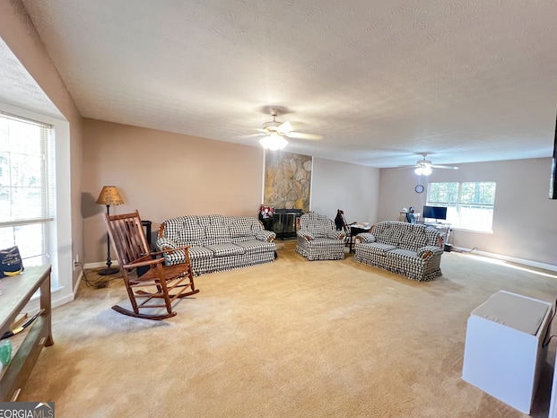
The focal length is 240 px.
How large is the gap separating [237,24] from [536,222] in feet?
23.5

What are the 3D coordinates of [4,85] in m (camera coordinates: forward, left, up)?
(1.72, 2.02, 0.91)

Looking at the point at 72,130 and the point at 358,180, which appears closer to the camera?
the point at 72,130

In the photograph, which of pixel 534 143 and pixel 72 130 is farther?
pixel 534 143

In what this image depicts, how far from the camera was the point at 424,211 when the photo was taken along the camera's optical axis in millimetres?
6712

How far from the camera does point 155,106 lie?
295 centimetres

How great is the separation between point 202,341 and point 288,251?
3.57m

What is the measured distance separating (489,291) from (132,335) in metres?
4.78

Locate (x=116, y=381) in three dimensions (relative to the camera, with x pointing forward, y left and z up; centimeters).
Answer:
(165, 114, -121)

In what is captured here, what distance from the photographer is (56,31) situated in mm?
1549

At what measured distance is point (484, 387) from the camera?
173cm

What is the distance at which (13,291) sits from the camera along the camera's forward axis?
4.99ft

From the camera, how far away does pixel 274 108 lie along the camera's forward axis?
283 cm

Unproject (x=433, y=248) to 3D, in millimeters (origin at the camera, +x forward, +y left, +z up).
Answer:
(4092, -2683, -676)

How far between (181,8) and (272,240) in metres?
3.91

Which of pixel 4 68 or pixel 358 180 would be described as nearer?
pixel 4 68

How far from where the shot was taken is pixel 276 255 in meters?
5.07

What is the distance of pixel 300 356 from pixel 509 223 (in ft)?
21.0

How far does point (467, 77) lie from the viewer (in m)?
1.94

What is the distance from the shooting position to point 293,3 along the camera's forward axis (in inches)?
49.2

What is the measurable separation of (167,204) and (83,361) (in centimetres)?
301

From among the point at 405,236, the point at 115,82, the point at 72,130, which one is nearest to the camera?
the point at 115,82

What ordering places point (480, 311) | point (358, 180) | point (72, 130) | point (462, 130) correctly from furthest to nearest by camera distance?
1. point (358, 180)
2. point (462, 130)
3. point (72, 130)
4. point (480, 311)
